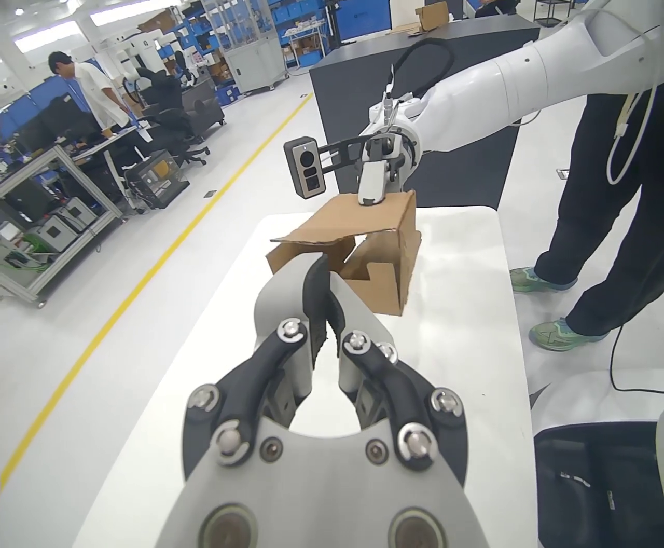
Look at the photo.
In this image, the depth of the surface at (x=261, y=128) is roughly 343.7 cm.
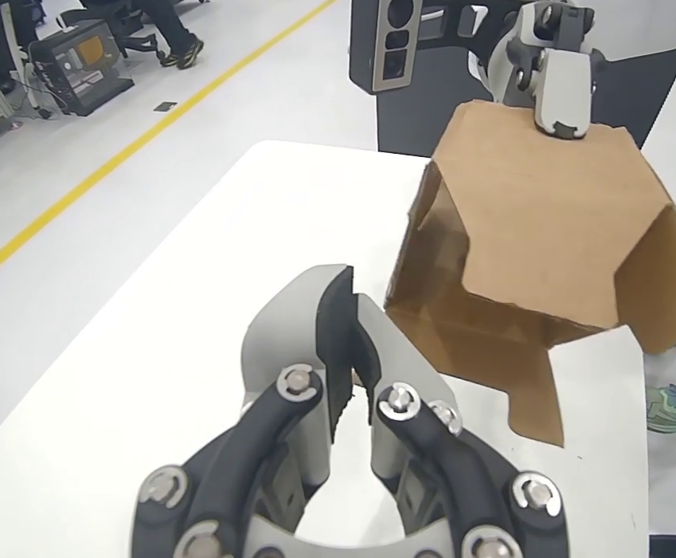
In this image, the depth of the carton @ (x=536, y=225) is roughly 11.4 cm.
